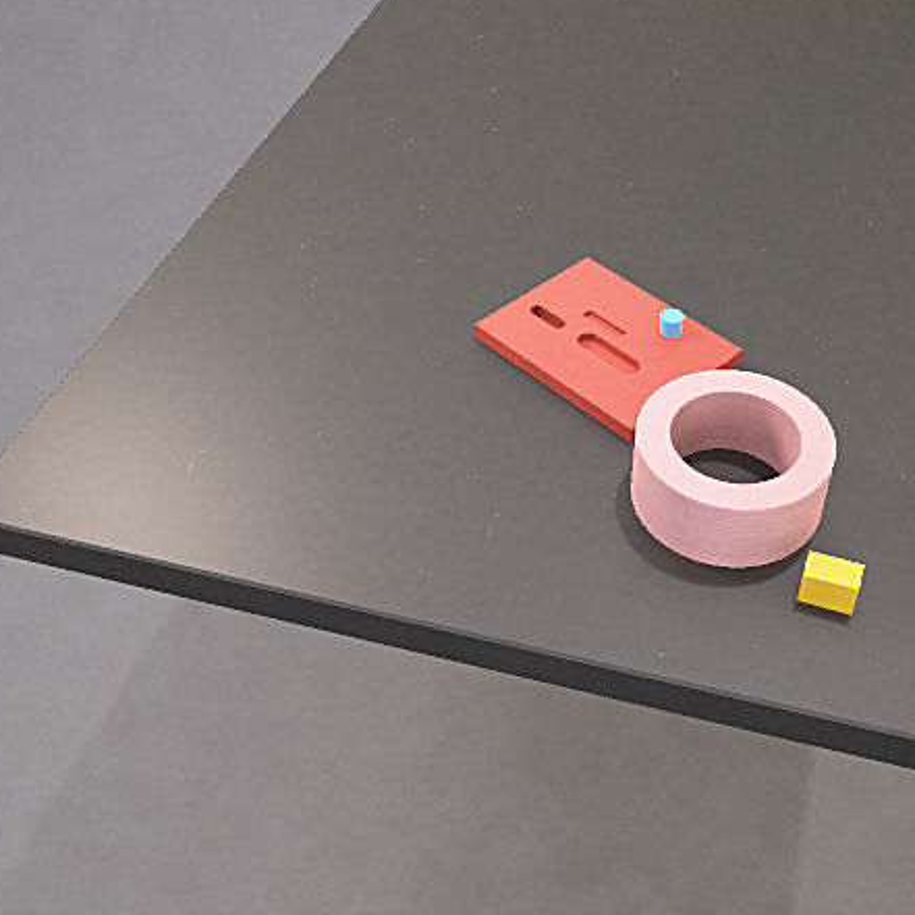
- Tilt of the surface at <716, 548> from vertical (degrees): 0 degrees
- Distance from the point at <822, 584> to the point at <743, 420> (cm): 12 cm
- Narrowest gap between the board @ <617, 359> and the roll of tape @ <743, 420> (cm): 1 cm
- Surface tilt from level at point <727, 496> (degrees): 2 degrees
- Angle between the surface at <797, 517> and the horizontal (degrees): 90 degrees
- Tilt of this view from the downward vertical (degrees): 45 degrees
